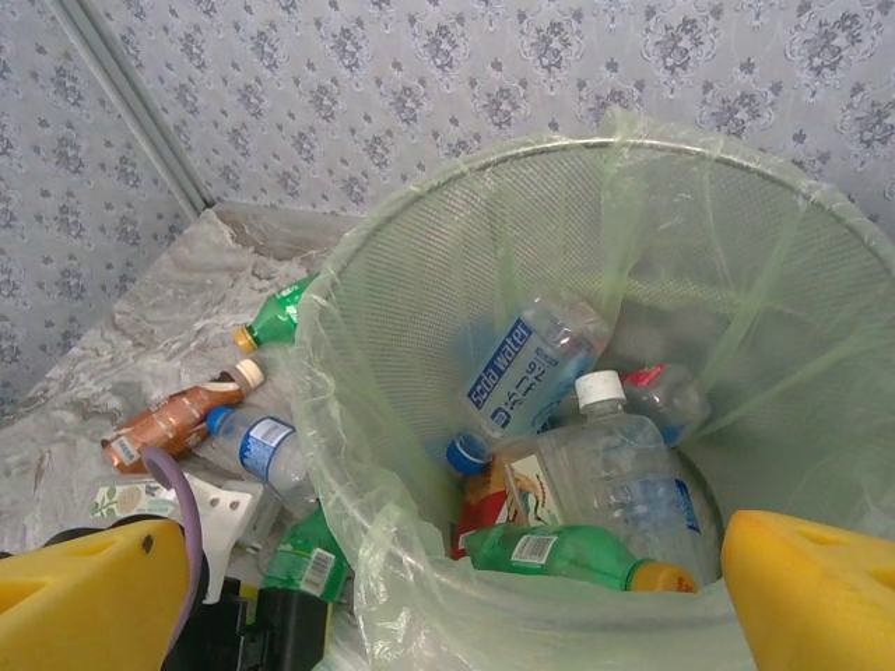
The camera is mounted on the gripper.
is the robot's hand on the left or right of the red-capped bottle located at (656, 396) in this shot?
left

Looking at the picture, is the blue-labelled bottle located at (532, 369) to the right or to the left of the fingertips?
right

